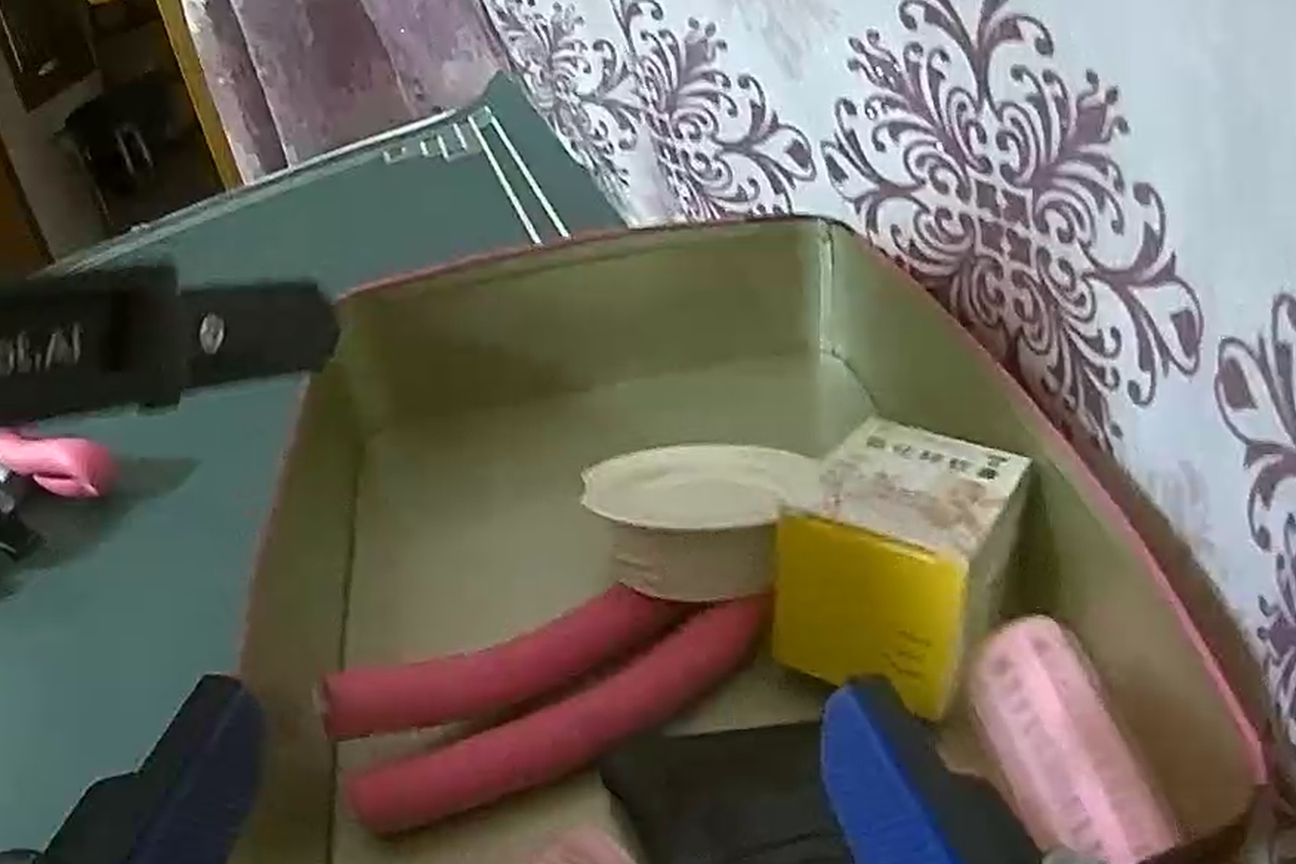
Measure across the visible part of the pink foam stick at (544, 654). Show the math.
Actual size ≈ 9.3 cm
Opposite edges: (323, 721), (688, 611)
Apparent size = √((688 - 323)² + (721 - 611)²) = 381 px
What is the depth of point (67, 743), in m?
0.253
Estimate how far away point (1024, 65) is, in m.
0.173
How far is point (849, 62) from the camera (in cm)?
23.1
